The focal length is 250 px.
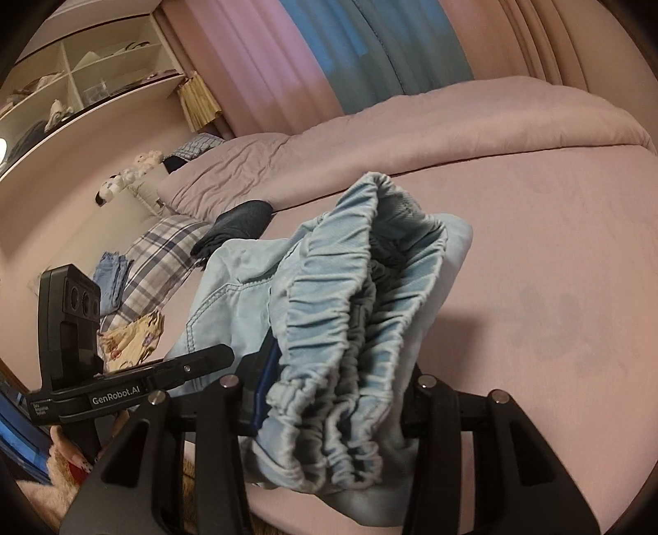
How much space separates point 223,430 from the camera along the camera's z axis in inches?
2.22

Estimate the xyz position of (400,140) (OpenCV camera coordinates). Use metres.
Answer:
(0.172, -0.316, 0.543)

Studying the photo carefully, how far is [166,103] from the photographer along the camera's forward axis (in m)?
1.262

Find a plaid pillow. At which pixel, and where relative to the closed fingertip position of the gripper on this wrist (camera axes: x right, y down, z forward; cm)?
[164, 255], offset (-57.4, -8.5, 60.8)

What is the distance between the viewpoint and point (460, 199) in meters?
0.381

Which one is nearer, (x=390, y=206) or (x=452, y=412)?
(x=452, y=412)

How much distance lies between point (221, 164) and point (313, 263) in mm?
1207

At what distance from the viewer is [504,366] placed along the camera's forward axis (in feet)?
0.550

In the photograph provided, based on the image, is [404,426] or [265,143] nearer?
[404,426]

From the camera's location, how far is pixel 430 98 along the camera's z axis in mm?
796

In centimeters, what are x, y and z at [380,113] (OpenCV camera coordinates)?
(21.8, -67.2, 92.2)

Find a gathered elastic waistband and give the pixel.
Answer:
[354, 321]

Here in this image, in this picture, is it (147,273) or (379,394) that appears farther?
(147,273)

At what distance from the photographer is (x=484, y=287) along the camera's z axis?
0.787ft

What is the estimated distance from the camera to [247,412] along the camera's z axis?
0.226 feet

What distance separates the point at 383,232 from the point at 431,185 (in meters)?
0.433

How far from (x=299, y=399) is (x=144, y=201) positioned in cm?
149.7

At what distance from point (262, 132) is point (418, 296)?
1730 mm

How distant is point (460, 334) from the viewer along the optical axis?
21.7 cm
